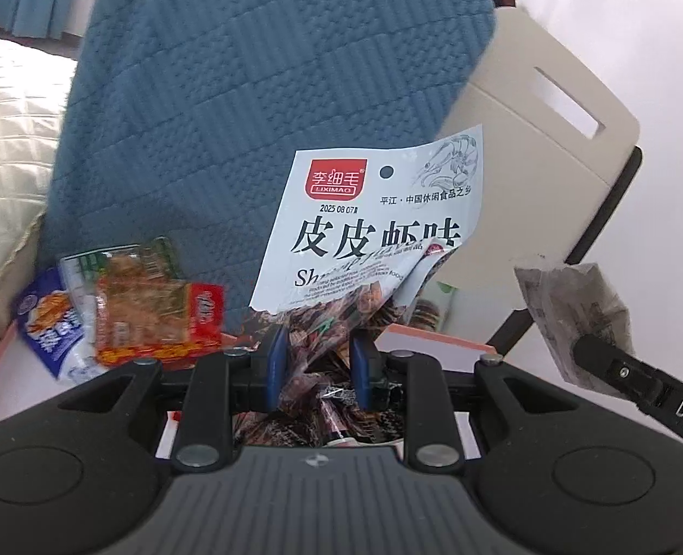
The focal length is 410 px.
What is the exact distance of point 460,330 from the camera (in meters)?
0.969

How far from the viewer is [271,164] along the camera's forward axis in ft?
1.131

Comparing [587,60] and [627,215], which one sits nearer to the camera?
[627,215]

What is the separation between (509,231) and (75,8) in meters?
2.456

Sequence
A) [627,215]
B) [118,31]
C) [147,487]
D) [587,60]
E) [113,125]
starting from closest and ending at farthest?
[147,487] < [118,31] < [113,125] < [627,215] < [587,60]

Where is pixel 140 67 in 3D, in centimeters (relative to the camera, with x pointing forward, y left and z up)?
(26.3, 16.6, 17.1)

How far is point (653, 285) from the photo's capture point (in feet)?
1.763

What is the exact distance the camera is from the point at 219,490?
0.176ft

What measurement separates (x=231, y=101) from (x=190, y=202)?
12.9 centimetres

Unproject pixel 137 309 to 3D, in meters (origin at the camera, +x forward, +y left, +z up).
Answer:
(0.430, 0.243, -0.041)

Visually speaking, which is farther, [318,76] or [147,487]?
[318,76]

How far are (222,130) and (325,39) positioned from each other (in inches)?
4.72

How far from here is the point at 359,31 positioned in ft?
0.866

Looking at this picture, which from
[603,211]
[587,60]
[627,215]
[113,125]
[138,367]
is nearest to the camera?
[138,367]

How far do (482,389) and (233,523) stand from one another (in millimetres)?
62

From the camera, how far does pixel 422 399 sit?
0.080m

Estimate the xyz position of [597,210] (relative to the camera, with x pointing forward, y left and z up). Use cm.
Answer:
(48.3, -37.3, 8.9)

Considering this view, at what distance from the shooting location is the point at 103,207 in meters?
0.385

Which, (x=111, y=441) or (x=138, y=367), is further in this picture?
(x=138, y=367)

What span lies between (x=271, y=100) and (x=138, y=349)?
31.4cm

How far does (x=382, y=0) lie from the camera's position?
246 mm

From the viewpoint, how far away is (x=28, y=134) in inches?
14.31

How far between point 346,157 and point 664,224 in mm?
673
